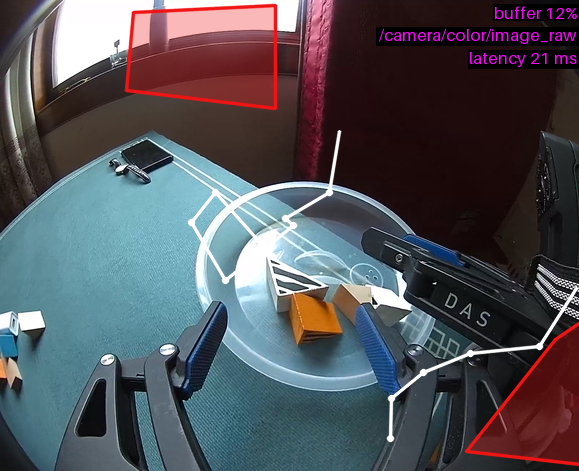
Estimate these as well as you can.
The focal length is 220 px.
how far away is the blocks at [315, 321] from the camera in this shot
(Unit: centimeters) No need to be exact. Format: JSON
{"answer_cm": 16}
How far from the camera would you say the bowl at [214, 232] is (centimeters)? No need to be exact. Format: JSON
{"answer_cm": 20}
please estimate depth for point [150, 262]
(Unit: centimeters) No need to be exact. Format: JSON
{"answer_cm": 21}
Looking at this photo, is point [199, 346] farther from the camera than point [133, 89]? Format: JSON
{"answer": false}
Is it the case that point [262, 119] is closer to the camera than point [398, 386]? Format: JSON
{"answer": false}
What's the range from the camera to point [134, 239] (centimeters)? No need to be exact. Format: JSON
{"answer_cm": 22}
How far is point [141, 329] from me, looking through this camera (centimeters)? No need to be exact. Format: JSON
{"answer_cm": 16}
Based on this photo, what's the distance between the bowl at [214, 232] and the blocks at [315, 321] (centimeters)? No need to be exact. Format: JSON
{"answer_cm": 12}
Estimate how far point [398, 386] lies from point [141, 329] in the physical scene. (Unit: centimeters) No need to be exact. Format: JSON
{"answer_cm": 20}
